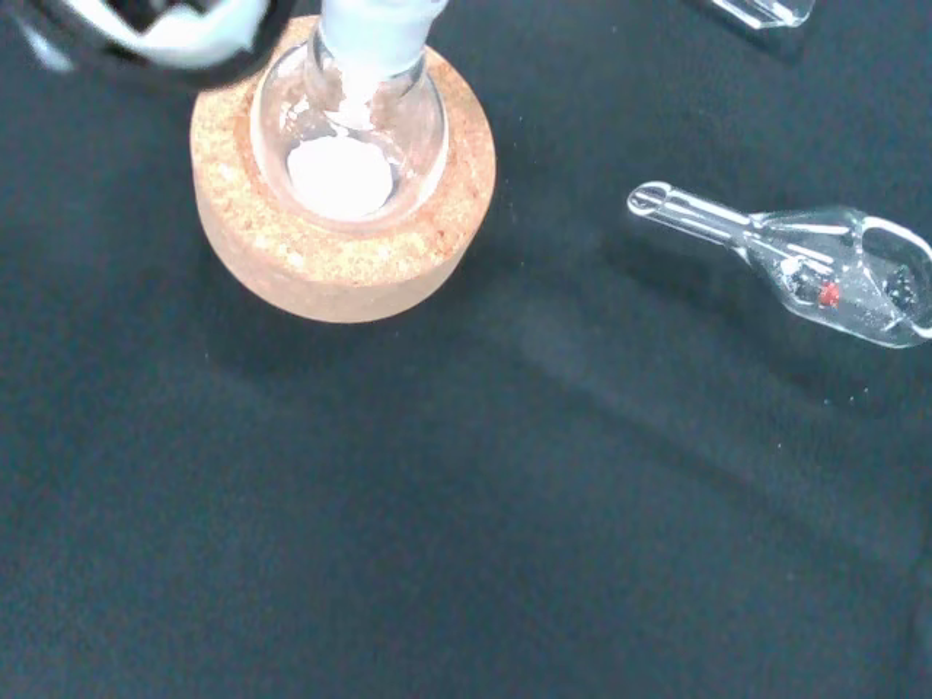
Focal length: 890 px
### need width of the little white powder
2.5 centimetres

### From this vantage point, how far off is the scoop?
27.1 centimetres

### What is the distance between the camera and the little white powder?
22.4 centimetres

